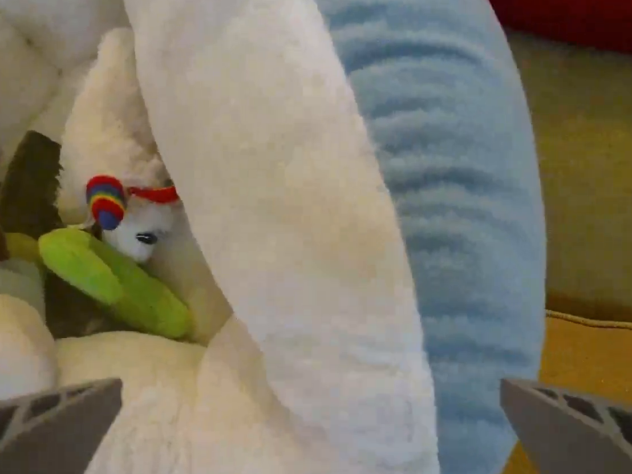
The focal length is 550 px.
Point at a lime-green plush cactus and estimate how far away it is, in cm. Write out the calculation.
Position in the image: (117, 280)
Opposite edges: (45, 233), (189, 336)
Size in pixels = sqrt((189 - 45)**2 + (336 - 233)**2) = 177 px
True size ~ 10.8 cm
Distance from the camera = focal length * true size / size in pixels = 550 * 10.8 / 177 = 33.6 cm
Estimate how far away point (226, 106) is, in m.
0.186
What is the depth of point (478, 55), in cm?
16.9
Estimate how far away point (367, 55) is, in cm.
16.2
